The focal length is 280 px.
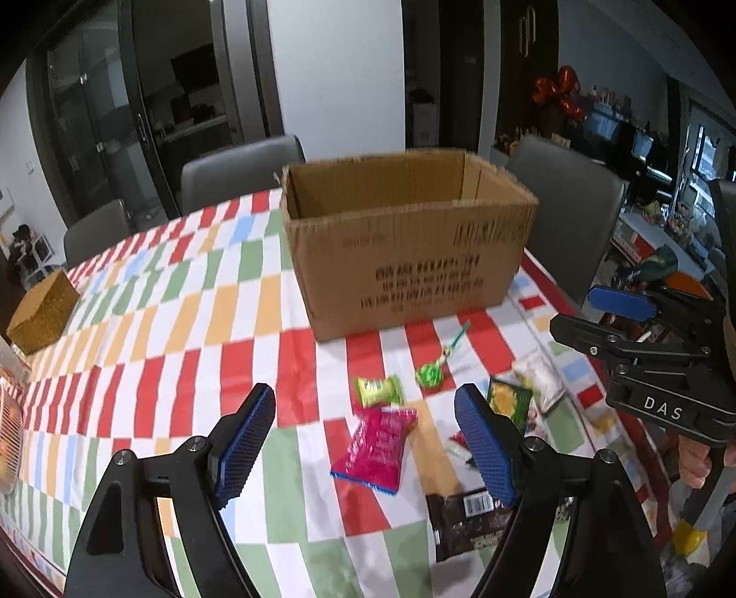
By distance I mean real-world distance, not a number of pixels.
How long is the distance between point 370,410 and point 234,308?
23.4 centimetres

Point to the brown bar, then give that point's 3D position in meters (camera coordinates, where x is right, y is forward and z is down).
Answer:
(465, 520), at (0.079, 0.167, 0.162)

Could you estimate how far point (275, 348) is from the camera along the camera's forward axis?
309 millimetres

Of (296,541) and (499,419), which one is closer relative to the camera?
(499,419)

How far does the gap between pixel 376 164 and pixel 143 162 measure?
1.618m

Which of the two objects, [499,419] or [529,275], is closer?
[499,419]

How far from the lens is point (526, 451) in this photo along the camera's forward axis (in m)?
0.068

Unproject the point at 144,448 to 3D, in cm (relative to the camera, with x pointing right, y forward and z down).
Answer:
(-24.9, 22.0, 15.3)

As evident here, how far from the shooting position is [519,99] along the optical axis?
165.1cm

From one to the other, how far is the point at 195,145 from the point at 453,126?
3.035 metres

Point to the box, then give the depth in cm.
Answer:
[405,239], 22.3 cm

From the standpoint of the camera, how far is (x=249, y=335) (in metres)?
0.323

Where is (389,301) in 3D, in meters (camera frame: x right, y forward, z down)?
(0.025, 0.277, -0.011)

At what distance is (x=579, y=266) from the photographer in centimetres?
57.5

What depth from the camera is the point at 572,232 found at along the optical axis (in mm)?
571

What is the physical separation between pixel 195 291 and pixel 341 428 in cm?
31.5

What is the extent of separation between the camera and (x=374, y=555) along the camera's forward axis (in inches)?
6.47

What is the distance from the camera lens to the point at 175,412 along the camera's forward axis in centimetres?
25.3

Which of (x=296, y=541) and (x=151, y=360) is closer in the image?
(x=296, y=541)
